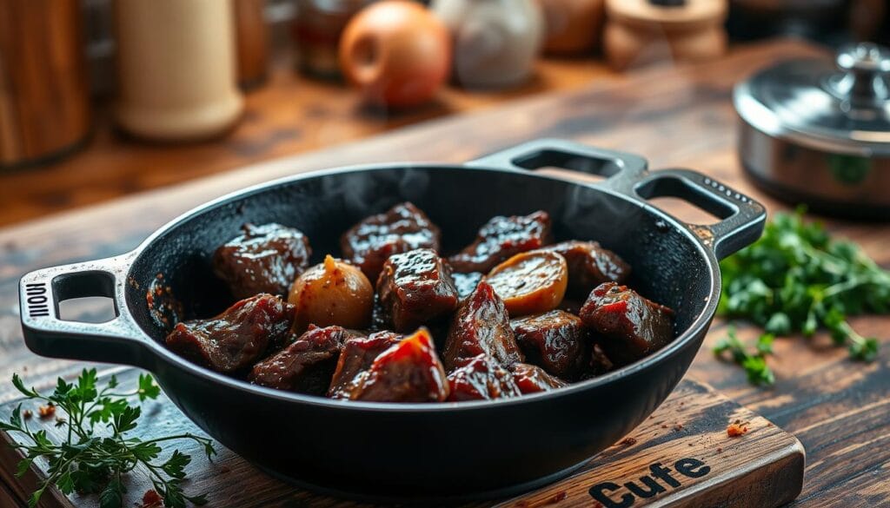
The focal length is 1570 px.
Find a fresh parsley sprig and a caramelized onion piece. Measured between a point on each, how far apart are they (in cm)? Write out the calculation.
Fresh parsley sprig: at (748, 358), depth ~ 84.6 cm
Caramelized onion piece: at (332, 296), depth ~ 74.0 cm
Difference across the image ~ 21.9 cm
Depth difference = 84.6 - 74.0 = 10.6 cm
Total distance = sqrt(difference across the image**2 + depth difference**2) = sqrt(21.9**2 + 10.6**2) = 24.3 cm
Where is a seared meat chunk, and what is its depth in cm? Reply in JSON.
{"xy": [234, 333], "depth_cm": 71.4}
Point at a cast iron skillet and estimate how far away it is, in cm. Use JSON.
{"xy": [415, 428], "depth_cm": 62.3}
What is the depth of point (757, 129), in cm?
105.2
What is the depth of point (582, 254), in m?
0.772
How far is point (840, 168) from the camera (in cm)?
101.3
